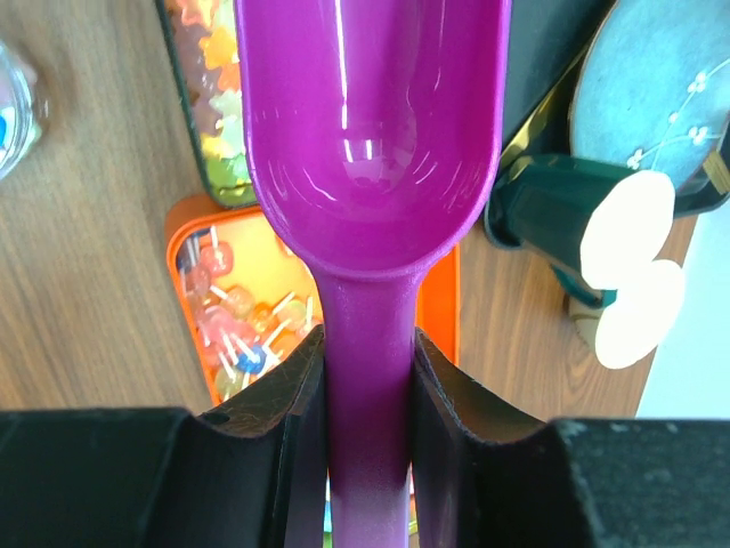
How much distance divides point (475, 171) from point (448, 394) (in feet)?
0.165

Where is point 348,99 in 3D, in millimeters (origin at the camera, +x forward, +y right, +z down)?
(111, -6, -45)

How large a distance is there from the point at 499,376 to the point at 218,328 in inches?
12.22

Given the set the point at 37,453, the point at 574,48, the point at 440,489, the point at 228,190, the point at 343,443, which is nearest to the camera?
the point at 37,453

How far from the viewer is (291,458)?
67 millimetres

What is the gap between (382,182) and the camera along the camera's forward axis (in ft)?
0.368

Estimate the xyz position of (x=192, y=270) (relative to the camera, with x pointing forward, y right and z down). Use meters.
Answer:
(0.288, -0.117, -0.007)

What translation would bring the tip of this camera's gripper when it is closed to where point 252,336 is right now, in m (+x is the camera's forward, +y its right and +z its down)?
(0.177, -0.087, 0.022)

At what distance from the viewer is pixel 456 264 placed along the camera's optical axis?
328 millimetres

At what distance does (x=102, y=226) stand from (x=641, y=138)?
454mm

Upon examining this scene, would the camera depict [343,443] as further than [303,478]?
Yes

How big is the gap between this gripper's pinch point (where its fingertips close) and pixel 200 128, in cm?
18.4

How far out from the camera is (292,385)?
0.094 meters

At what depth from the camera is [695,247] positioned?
0.546m

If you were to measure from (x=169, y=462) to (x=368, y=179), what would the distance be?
0.088 metres

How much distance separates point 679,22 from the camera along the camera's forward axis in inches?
14.85

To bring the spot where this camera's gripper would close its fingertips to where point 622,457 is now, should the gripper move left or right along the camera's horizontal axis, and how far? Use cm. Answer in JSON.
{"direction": "right", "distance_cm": 1.9}

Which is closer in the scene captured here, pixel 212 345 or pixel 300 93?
pixel 300 93

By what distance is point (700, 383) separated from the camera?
0.569 meters

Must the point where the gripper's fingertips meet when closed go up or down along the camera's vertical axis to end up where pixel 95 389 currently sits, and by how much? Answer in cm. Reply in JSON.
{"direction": "down", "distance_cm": 5.7}

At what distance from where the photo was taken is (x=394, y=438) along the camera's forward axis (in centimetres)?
11.3

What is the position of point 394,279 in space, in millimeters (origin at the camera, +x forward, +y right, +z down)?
(101, 4, 0)

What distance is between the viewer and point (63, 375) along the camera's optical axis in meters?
0.295

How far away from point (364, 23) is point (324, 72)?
15 mm

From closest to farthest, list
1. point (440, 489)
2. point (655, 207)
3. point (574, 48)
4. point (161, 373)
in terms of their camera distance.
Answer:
point (440, 489)
point (655, 207)
point (161, 373)
point (574, 48)

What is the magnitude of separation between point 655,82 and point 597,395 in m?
0.385

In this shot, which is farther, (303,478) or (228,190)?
(228,190)
